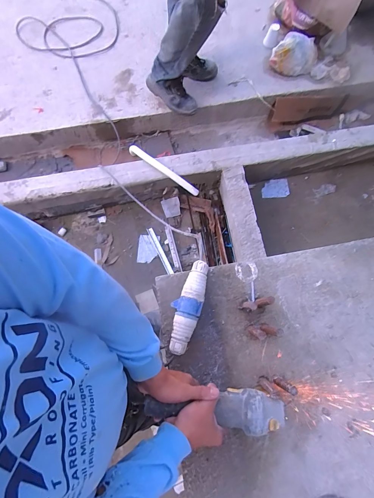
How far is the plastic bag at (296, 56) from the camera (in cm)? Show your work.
Endpoints: (269, 57), (317, 57)
True size ~ 25.9 cm
Apparent size = 317 - 269 = 48 px
Focal length ~ 270 px
Depth = focal length * true size / apparent size = 270 * 25.9 / 48 = 145.7 cm
